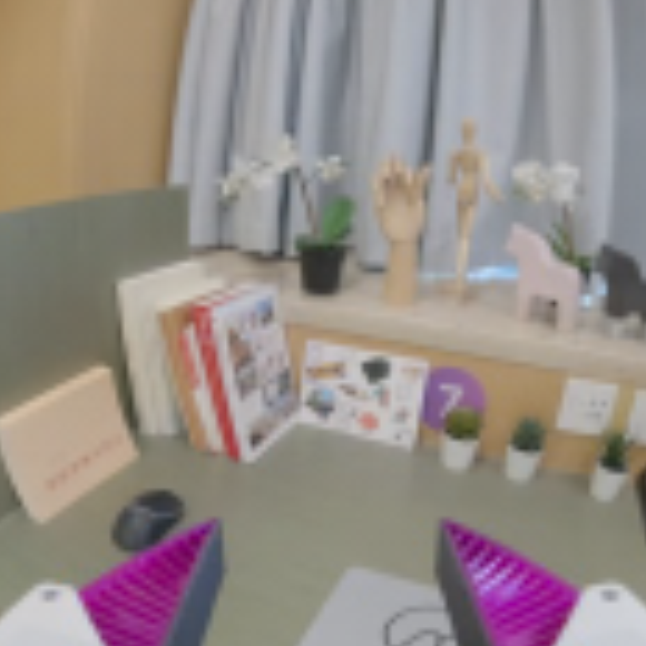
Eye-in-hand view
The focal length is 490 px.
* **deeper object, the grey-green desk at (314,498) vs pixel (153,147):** Pixel (153,147).
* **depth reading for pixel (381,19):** 92.5 cm.
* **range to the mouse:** 52.7 cm.
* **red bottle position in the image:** Not in view.
